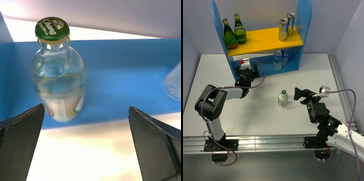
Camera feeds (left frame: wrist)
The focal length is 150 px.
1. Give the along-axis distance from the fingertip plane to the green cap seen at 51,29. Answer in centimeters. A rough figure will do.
4 cm
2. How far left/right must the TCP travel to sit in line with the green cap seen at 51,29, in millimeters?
Left: 29 mm
